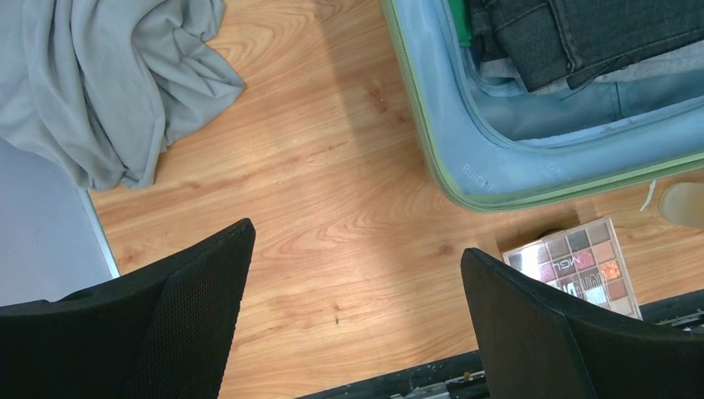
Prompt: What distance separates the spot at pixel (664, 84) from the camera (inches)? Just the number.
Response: 13.2

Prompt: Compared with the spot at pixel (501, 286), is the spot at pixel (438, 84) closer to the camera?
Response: no

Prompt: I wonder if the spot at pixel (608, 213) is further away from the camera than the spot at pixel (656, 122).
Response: yes

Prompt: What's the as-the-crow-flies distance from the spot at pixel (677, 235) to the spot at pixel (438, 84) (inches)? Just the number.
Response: 12.2

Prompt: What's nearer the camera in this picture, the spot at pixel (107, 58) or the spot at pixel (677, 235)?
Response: spot at pixel (107, 58)

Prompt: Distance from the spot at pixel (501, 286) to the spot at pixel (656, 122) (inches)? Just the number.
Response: 9.5

